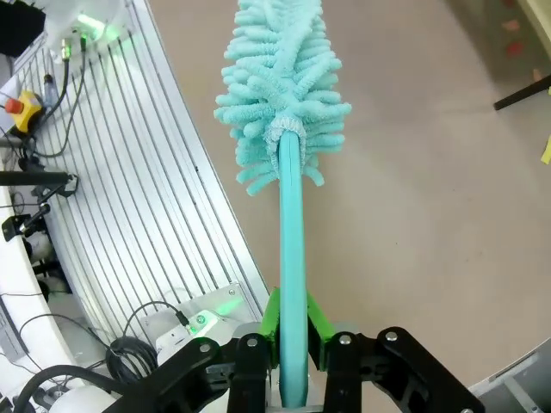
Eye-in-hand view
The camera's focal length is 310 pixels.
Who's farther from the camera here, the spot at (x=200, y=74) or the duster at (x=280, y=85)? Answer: Of the pair the spot at (x=200, y=74) and the duster at (x=280, y=85), the one farther out is the spot at (x=200, y=74).
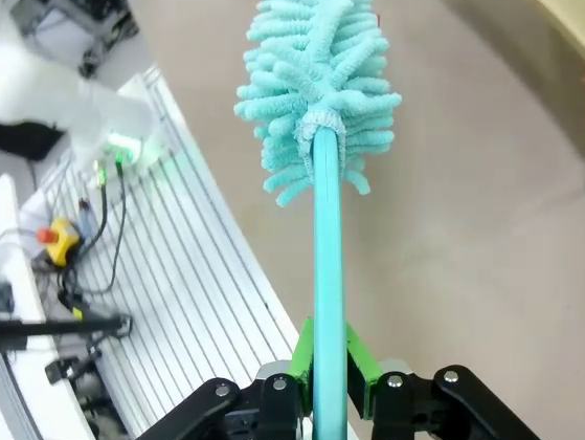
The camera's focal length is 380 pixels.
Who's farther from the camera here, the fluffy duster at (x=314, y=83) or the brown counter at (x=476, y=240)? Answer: Of the pair the fluffy duster at (x=314, y=83) and the brown counter at (x=476, y=240), the one farther out is the brown counter.
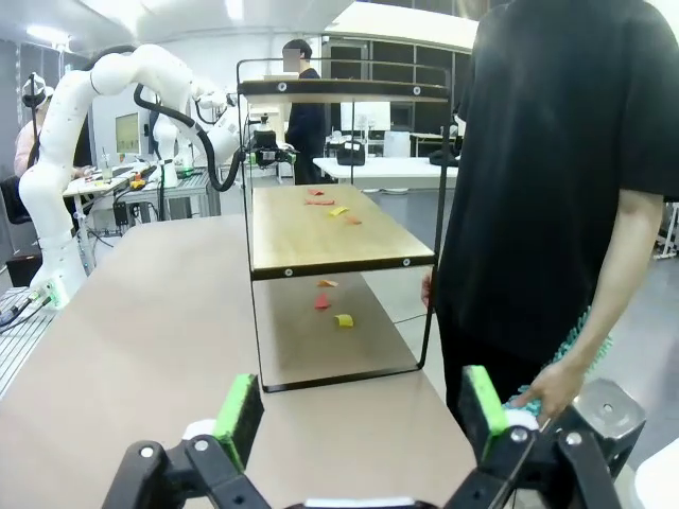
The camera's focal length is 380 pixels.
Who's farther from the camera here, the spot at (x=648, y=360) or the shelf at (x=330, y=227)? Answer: Of the pair the spot at (x=648, y=360) and the shelf at (x=330, y=227), the one farther out is the spot at (x=648, y=360).
